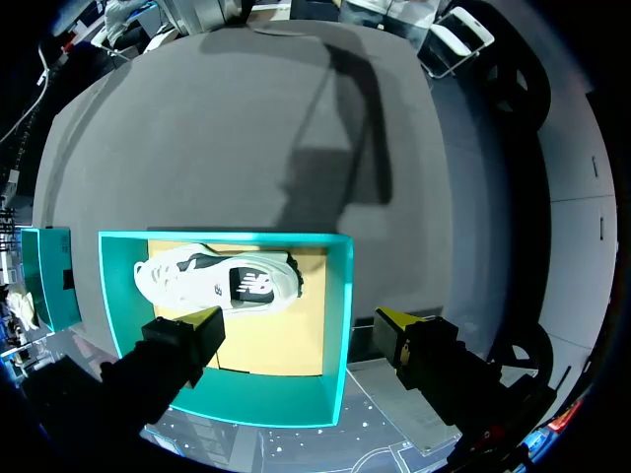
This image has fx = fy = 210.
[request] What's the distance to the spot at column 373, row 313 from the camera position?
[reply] roughly 367mm
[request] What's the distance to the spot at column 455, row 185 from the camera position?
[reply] roughly 1105mm
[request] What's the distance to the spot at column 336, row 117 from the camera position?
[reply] roughly 362mm
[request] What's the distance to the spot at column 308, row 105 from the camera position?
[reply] roughly 358mm
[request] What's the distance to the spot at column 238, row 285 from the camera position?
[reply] roughly 299mm
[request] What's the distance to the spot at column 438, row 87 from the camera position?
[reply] roughly 1113mm
